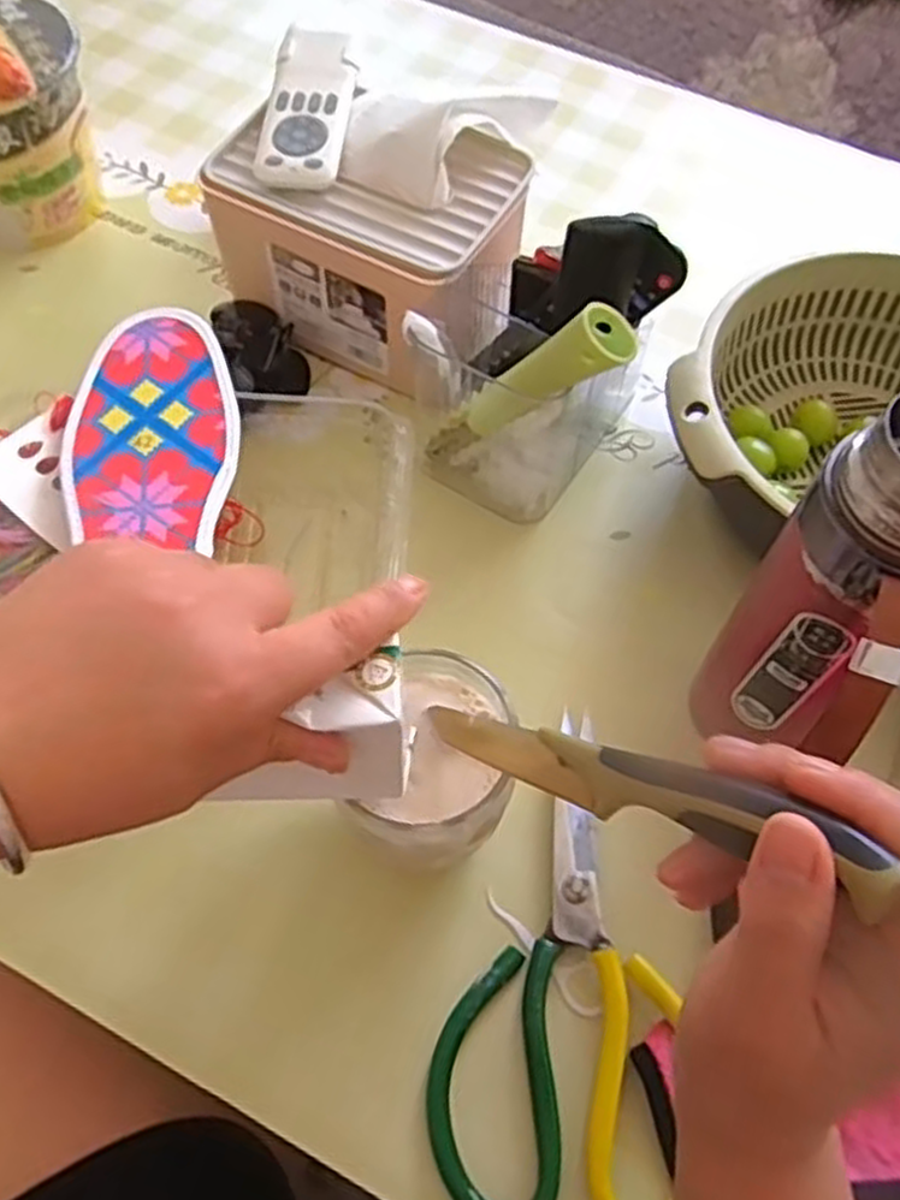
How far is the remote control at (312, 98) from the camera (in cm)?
51.2
